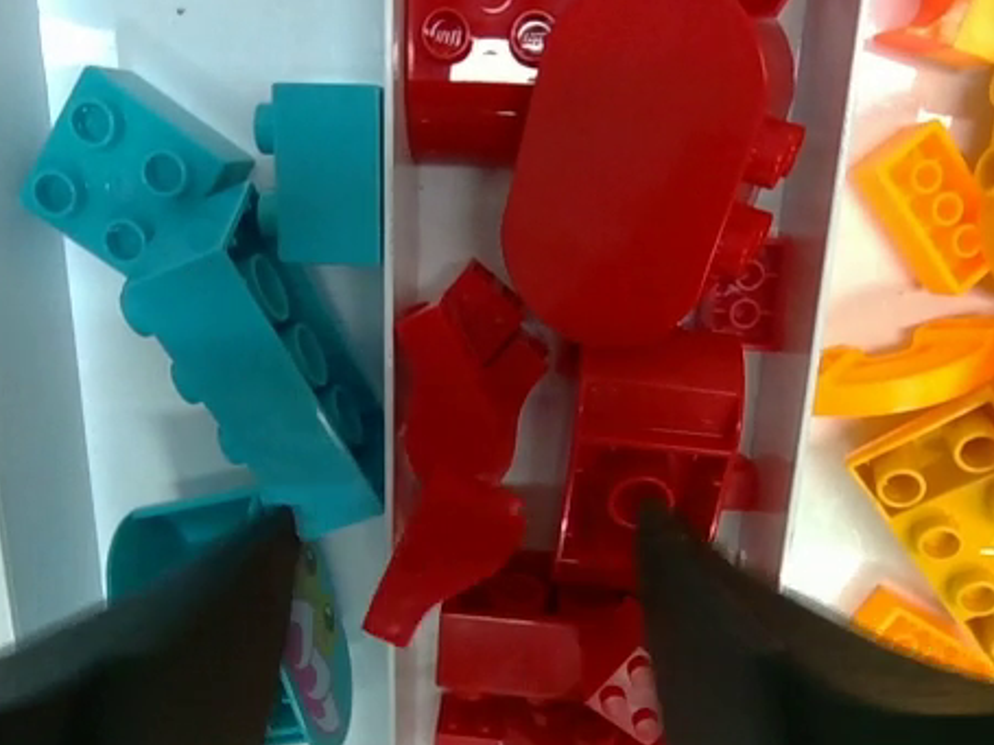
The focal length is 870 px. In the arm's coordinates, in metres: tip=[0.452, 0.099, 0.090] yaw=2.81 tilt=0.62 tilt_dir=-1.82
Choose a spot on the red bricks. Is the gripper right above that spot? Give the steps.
Red bricks: pixel (634, 162)
Spot straight below the gripper: (472, 493)
Gap right in the picture ≈ 0.027 m
Gap up in the picture ≈ 0.059 m
Picture right, in the arm's axes = (cos(yaw), sin(yaw)) = (cos(2.81), sin(2.81)) = (-0.946, 0.326)
Picture up, in the arm's axes = (-sin(yaw), cos(yaw)) = (-0.326, -0.946)
Move = gap right × picture right + gap up × picture up = 0.027 × (-0.946, 0.326) + 0.059 × (-0.326, -0.946) = (-0.045, -0.047) m
New position = tip + move = (0.452, 0.099) + (-0.045, -0.047) = (0.407, 0.052) m
Length of the move = √((-0.045)² + (-0.047)²) = 0.065 m
Lined up (within 0.02 m)? 0.065 ≥ 0.02, so no
